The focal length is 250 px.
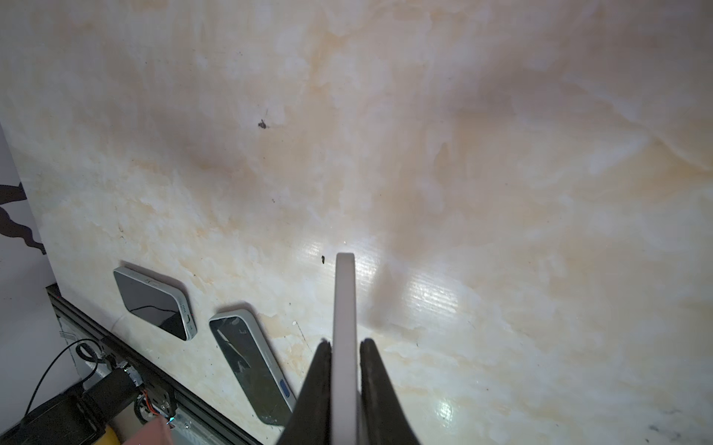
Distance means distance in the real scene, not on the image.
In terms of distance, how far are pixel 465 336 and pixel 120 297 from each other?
1.698ft

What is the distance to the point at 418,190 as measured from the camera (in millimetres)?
166

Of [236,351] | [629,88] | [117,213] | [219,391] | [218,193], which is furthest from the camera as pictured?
[219,391]

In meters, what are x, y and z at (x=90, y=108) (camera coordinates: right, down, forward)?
(-0.302, -0.115, 0.292)

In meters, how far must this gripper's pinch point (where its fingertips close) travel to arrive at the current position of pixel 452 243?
0.105

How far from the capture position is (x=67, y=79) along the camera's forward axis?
0.964 ft

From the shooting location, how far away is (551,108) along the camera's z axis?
4.99 inches

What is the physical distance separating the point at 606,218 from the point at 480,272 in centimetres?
6.8

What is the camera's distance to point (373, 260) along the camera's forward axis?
196 mm

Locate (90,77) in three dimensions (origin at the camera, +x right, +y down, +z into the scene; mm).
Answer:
(-284, -141, 275)

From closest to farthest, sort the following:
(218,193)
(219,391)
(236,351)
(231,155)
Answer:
(231,155), (218,193), (236,351), (219,391)

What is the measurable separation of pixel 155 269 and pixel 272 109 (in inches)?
11.40

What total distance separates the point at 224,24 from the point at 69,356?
0.891 meters

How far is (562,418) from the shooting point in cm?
17.2

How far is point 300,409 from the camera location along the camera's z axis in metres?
0.063

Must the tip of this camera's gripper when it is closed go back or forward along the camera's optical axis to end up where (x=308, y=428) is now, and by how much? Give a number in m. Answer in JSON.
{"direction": "back", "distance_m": 0.037}

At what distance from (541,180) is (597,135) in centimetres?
2.9

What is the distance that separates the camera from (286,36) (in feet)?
0.567

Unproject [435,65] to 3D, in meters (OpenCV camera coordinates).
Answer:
(0.050, -0.079, 0.142)

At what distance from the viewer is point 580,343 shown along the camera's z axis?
15.4cm

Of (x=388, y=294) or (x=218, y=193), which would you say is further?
(x=218, y=193)

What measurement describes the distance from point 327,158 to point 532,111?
0.126 meters

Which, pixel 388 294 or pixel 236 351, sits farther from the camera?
pixel 236 351

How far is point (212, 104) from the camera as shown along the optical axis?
0.216 metres

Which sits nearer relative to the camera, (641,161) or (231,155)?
(641,161)

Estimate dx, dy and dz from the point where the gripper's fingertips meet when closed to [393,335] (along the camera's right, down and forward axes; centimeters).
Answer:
(3.7, 4.4, 11.3)

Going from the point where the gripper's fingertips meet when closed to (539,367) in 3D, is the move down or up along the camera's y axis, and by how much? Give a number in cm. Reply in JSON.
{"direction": "down", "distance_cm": 4.6}
